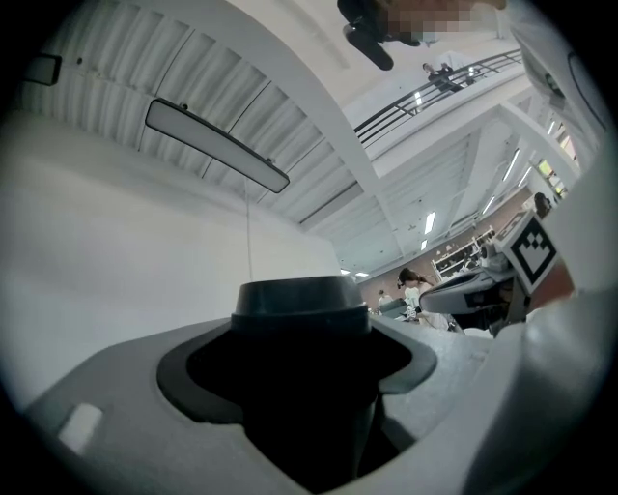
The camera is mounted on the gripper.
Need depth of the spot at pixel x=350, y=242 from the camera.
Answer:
3.58 m
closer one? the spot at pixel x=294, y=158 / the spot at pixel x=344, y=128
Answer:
the spot at pixel x=344, y=128
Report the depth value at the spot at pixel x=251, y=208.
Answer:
1.66 m
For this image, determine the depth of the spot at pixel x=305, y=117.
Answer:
1.05 m
